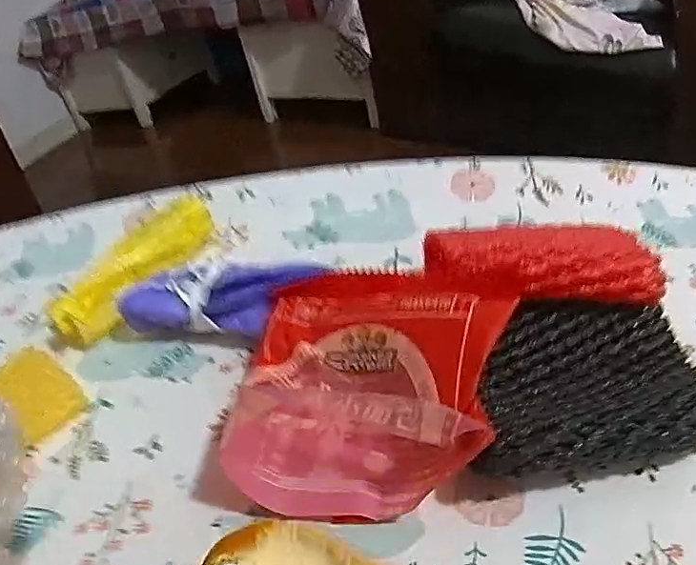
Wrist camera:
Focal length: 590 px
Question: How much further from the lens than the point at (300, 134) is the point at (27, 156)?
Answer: 12.7 inches more distance.

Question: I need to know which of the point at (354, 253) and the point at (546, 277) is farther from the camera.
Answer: The point at (354, 253) is farther.

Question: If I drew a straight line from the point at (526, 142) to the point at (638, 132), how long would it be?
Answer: My estimate is 11.0 inches.

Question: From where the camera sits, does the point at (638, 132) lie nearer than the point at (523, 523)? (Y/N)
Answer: N

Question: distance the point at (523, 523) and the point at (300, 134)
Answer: About 63.1 inches, straight-line.

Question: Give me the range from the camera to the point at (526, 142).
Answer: 52.2 inches.

